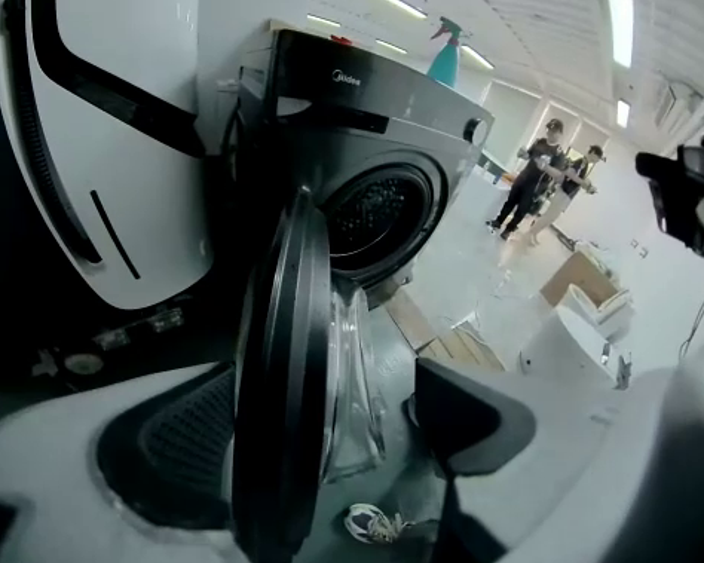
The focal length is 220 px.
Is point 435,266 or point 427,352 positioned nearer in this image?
point 427,352

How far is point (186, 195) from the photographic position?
0.40 metres

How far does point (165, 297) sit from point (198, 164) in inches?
14.83

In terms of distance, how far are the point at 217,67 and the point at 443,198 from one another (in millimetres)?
1548

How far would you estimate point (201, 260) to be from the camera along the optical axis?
1.812 feet

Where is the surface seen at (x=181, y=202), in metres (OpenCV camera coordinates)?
(-0.382, -0.170, 0.400)

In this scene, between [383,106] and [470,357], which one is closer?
[383,106]

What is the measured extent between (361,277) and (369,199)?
294 mm

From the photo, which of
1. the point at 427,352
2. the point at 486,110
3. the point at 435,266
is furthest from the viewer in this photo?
the point at 435,266

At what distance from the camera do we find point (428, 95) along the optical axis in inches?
13.01

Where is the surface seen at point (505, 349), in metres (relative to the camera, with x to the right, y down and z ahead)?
(1.113, 0.516, 1.470)

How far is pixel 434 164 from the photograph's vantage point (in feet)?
1.58

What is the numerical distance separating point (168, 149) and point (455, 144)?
63.8 centimetres

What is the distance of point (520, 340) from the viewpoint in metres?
1.59

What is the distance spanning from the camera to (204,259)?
56.3cm

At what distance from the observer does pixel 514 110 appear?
397.3 cm

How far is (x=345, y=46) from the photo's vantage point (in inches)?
8.48
